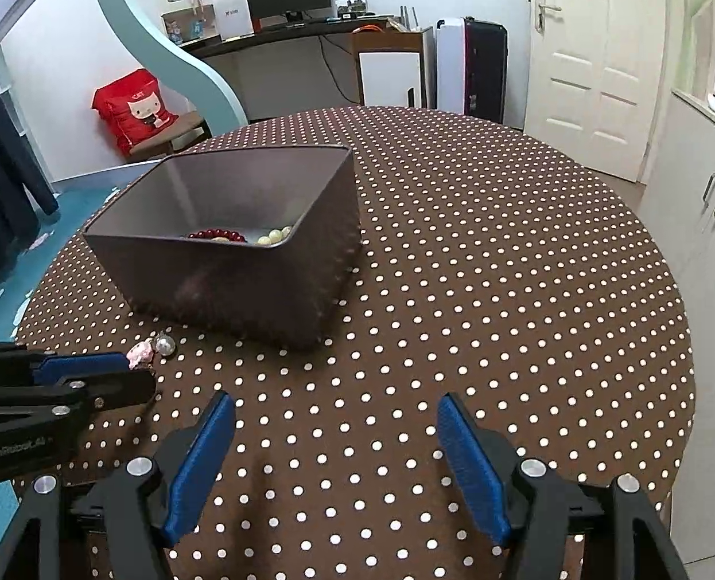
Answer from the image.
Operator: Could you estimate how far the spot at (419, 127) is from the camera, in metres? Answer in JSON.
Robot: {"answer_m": 0.377}
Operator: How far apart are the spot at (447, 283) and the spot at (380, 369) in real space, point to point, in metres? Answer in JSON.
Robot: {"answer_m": 0.069}
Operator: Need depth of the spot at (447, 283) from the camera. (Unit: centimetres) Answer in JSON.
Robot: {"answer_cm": 20.0}
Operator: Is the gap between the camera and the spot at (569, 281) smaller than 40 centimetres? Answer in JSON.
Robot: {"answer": true}
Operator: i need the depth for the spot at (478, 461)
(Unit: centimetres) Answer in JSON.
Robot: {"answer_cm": 7.9}
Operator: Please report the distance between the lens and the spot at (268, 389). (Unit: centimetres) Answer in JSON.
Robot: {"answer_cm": 16.0}
